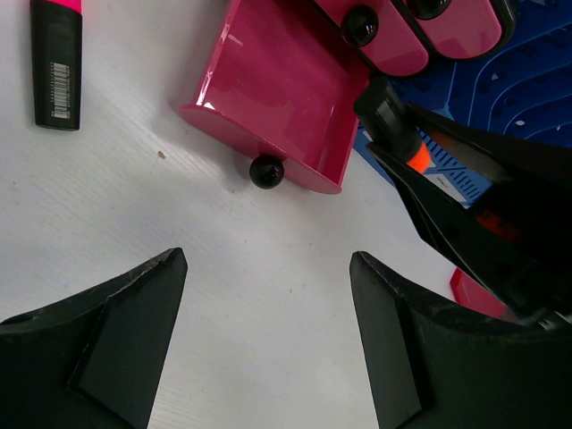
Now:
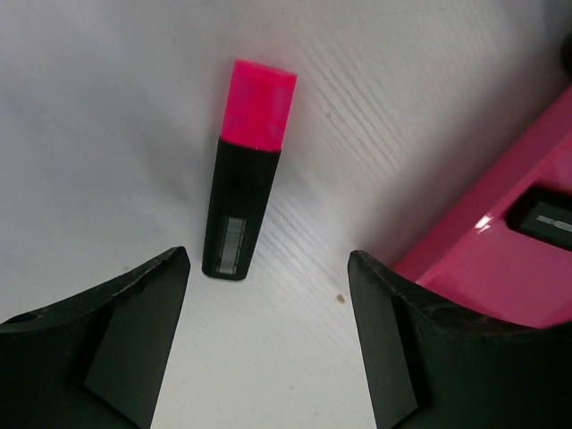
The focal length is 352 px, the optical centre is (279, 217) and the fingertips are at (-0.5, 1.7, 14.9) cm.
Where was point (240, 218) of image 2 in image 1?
[64, 64]
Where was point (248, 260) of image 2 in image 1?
[78, 103]
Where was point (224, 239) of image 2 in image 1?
[53, 83]
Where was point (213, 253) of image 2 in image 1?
[44, 97]
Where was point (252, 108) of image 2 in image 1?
out of view
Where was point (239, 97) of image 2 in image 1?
out of view
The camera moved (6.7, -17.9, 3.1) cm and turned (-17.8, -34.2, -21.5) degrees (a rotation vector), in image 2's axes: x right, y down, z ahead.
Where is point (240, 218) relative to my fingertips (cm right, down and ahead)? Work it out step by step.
In image 1: (64, 64)
Lens distortion: small
With the camera's turn undone = (64, 64) rotated by (17.8, 34.2, 21.5) degrees = (371, -100)
Shift in y = -100 - 218 = -318 px
Pixels from centre = -100 - 217 = -317 px
Depth = (focal length * move down - pixels from centre * move ahead) / shift = (352 * (-17.9) - (-317) * 3.1) / (-318) = (-6300.8 - (-982.7)) / (-318) = -5318.1 / (-318) = 16.7 cm
Right of the camera = (x - centre x) * depth / focal length = (240 - 279) * 16.7 / 352 = -1.9 cm
Down from the camera = (y - centre y) * depth / focal length = (218 - 217) * 16.7 / 352 = 0.0 cm
From the fingertips = (right, down, depth) - fingertips = (-1.9, 0.0, 16.7) - (-0.5, 1.7, 14.9) = (-1.4, -1.7, 1.8) cm
If I closed now, would that point be between the fingertips? no
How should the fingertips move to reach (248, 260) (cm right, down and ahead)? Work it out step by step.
In image 1: (78, 103)
Lens distortion: small
With the camera's turn undone = (78, 103) rotated by (17.8, 34.2, 21.5) degrees = (369, -48)
Shift in y = -48 - 260 = -308 px
Pixels from centre = -48 - 217 = -265 px
Depth = (focal length * move down - pixels from centre * move ahead) / shift = (352 * (-17.9) - (-265) * 3.1) / (-308) = (-6300.8 - (-821.5)) / (-308) = -5479.3 / (-308) = 17.8 cm
Right of the camera = (x - centre x) * depth / focal length = (248 - 279) * 17.8 / 352 = -1.6 cm
Down from the camera = (y - centre y) * depth / focal length = (260 - 217) * 17.8 / 352 = 2.2 cm
From the fingertips = (right, down, depth) - fingertips = (-1.6, 2.2, 17.8) - (-0.5, 1.7, 14.9) = (-1.1, 0.5, 2.9) cm
If I closed now, would that point be between the fingertips? no
